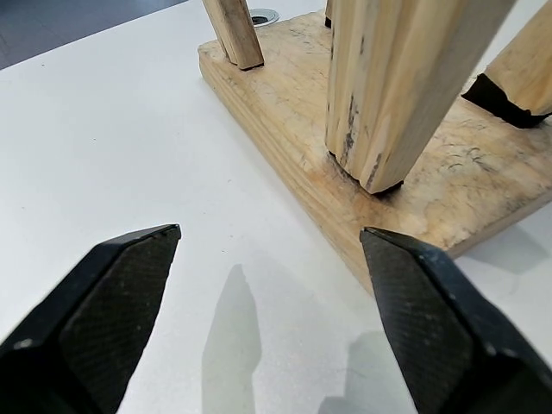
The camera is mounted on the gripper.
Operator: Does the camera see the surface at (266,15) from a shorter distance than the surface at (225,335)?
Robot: No
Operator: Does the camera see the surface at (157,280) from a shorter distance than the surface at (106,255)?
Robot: No
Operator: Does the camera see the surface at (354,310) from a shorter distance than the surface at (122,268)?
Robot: No
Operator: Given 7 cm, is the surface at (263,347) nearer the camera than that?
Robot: No
